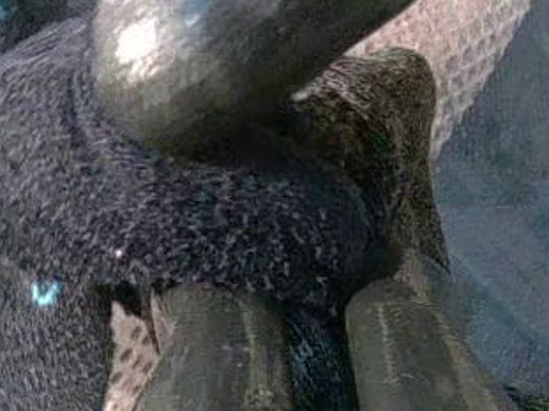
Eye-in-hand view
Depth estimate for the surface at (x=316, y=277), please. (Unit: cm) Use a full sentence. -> The surface at (x=316, y=277) lies at roughly 8.1 cm from the camera.
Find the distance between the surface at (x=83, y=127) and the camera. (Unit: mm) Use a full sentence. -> The camera is separated from the surface at (x=83, y=127) by 72 mm.
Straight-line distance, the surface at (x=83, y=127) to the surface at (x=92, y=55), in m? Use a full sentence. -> Measured point to point, the surface at (x=83, y=127) and the surface at (x=92, y=55) are 0.008 m apart.
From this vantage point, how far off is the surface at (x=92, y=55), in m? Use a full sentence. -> The surface at (x=92, y=55) is at a depth of 0.068 m.
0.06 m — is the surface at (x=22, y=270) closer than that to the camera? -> nope
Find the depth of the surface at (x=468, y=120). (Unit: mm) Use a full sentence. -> Measured from the camera, the surface at (x=468, y=120) is 273 mm away.
